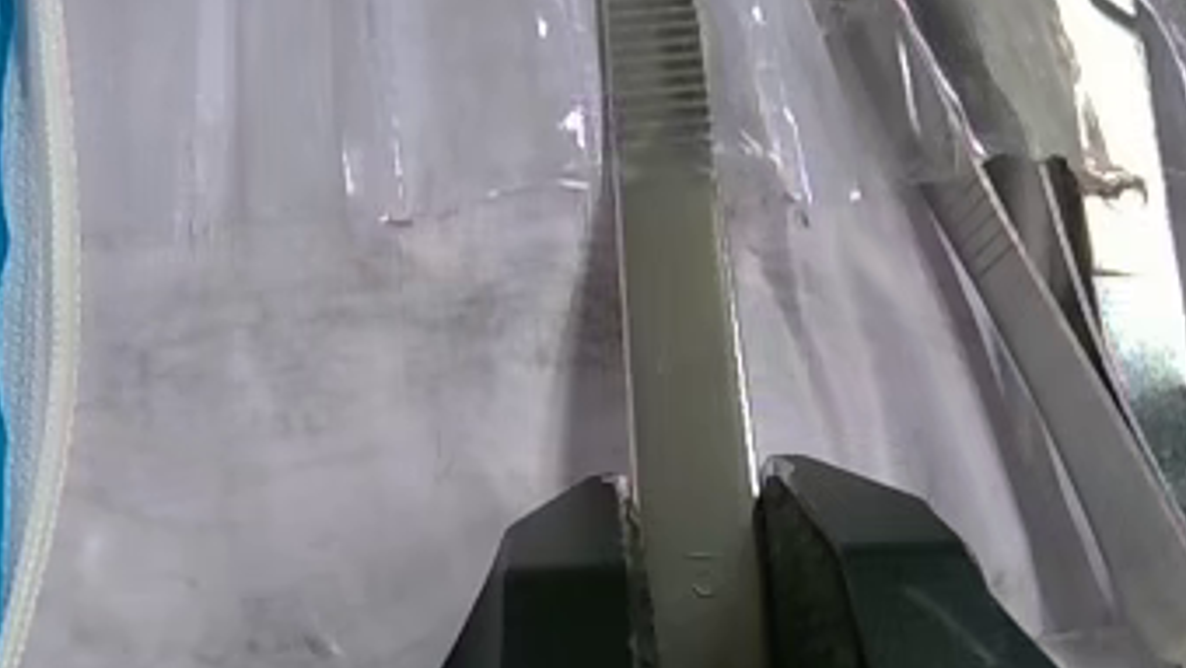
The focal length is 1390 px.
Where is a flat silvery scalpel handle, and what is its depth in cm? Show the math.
Position in the image: (659, 166)
Edge pixels: (619, 310), (734, 300)
Apparent span = sqrt((734 - 619)^2 + (310 - 300)^2) = 115 px
True span ≈ 1.0 cm
Distance = focal length * true span / apparent span = 1390 * 1.0 / 115 = 12.1 cm
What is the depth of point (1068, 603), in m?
0.124
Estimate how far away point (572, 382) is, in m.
0.132
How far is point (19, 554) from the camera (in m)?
0.123
